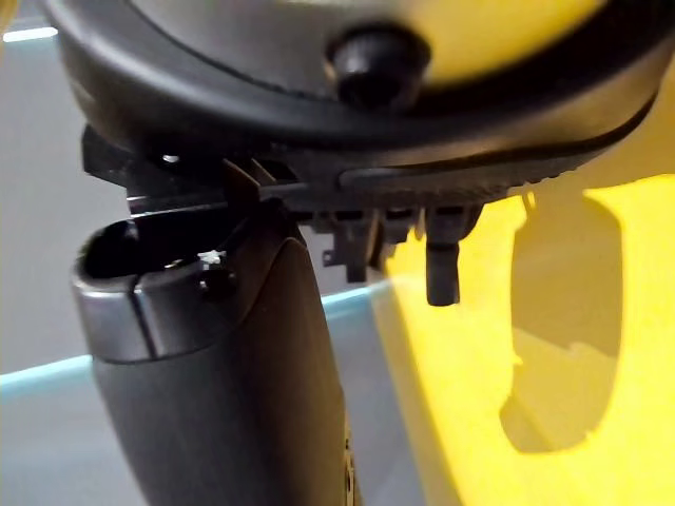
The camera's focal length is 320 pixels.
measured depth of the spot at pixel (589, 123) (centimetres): 5.5
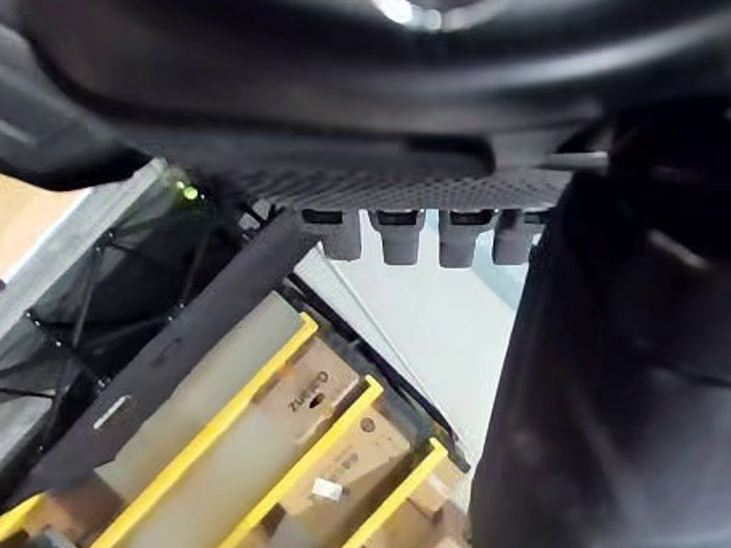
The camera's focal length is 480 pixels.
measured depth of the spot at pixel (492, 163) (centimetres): 5.5
